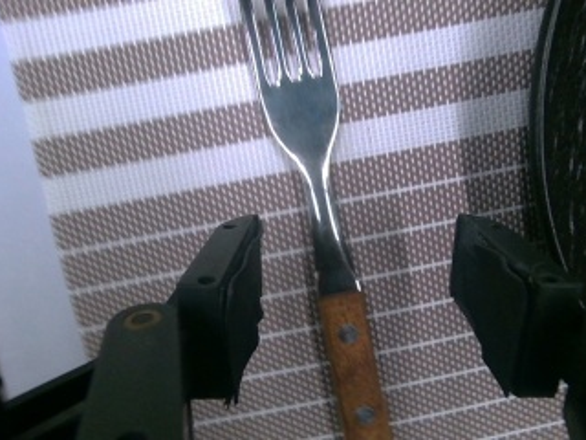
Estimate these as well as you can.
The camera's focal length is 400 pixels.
Query: Estimate the distance that separates the spot at pixel [77, 134] and the striped mat seen at [118, 136].
Result: 1.2 centimeters
Query: What's the distance to the spot at pixel [17, 140] from the camera position?
Result: 12.5 centimeters
Query: Give me the range from the camera to the striped mat seen at [118, 136].
Result: 12.4 centimeters
Query: What's the z-distance of the spot at pixel [33, 63] from the camera?
Result: 12.1 centimeters
Query: Which would the camera see as farther away: the spot at pixel [77, 134] or the spot at pixel [127, 330]?
Result: the spot at pixel [77, 134]
Query: Tell me how far into the scene the spot at pixel [359, 233] sits, measured from the camera.
Result: 12.6 centimeters
